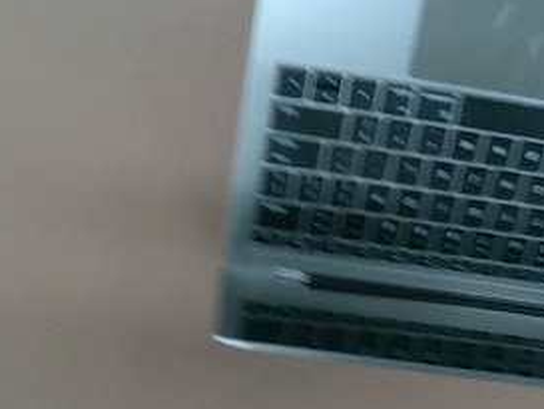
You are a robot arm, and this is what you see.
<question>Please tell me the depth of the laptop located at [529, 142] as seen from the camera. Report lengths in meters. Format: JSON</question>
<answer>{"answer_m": 0.425}</answer>
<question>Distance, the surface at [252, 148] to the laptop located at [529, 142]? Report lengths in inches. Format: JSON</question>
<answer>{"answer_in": 6.0}</answer>
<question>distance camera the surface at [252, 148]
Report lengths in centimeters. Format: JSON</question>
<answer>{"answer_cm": 42.3}</answer>
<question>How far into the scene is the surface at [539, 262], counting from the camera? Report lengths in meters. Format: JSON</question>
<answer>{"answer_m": 0.445}</answer>
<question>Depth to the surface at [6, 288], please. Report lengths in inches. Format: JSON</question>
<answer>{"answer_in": 17.6}</answer>
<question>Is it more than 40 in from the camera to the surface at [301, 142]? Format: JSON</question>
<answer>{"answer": false}</answer>
